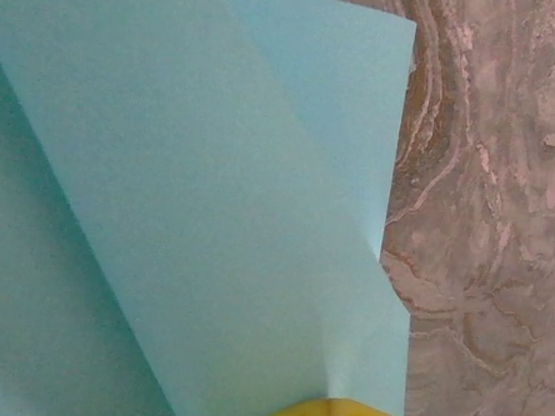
How much deeper does the point at column 553, row 392 sit in the image than the point at column 176, row 86? 15.3 centimetres farther.
How far is the point at column 139, row 357 from me, looking through this camera? 7.6 centimetres.
Let me know the depth of the point at column 490, row 6. Roughly 11.5 centimetres from the viewpoint.
How far is the point at column 139, row 357 away from the point at column 176, row 86? About 4.1 centimetres, straight-line.
